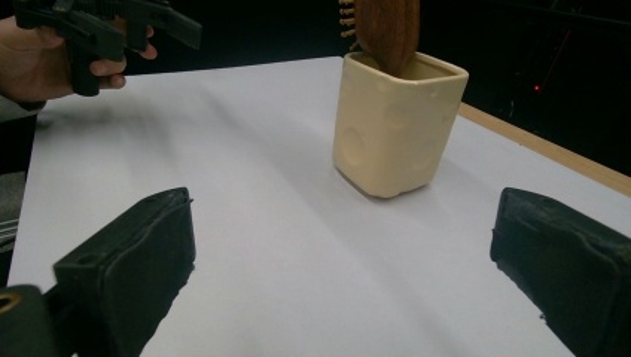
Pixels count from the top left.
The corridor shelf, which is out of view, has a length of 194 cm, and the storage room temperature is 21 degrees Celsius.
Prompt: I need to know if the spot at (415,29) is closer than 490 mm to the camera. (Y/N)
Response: Y

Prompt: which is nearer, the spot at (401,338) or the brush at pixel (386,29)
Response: That's the spot at (401,338).

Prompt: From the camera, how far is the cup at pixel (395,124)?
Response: Around 240 mm.

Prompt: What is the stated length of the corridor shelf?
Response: The stated length of the corridor shelf is 194 cm.

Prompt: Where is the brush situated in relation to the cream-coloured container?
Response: The brush is in the cream-coloured container.

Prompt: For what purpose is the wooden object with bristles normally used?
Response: It is normally used for brushing hair.

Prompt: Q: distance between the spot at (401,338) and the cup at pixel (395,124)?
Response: Just about 144 mm.

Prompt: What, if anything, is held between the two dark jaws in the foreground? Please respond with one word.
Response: Nothing

